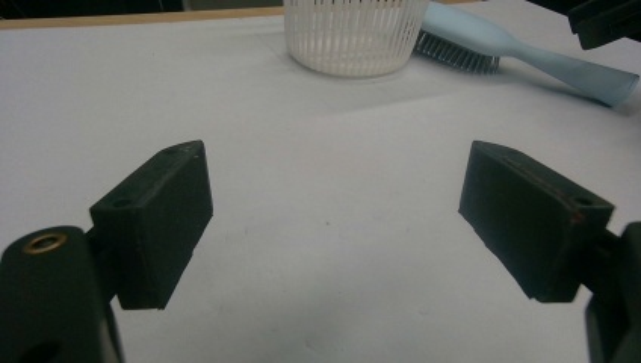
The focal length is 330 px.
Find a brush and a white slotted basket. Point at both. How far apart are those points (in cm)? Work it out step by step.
Brush: pixel (461, 40), depth: about 31.7 cm
White slotted basket: pixel (349, 37), depth: about 27.0 cm
Difference across the image: about 11.5 cm
Depth difference = 31.7 - 27.0 = 4.7 cm
Distance = sqrt(difference across the image^2 + depth difference^2) = sqrt(11.5^2 + 4.7^2) = 12.4 cm
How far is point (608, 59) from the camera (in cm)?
41.8
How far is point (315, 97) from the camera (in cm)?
26.9
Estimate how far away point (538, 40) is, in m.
0.46
